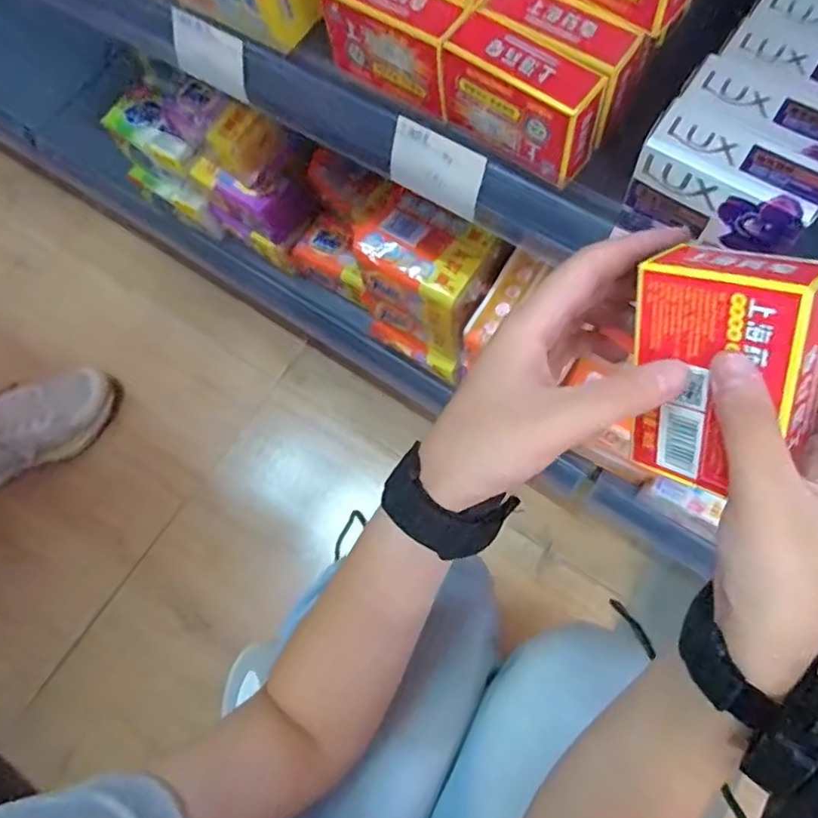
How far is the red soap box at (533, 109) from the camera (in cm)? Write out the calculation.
Edges: (441, 54), (595, 138)
Physical size ≈ 10.4 cm
Apparent size = √((595 - 441)² + (138 - 54)²) = 175 px
Focal length ≈ 590 px
Depth = focal length · physical size / apparent size = 590 · 10.4 / 175 = 35.1 cm
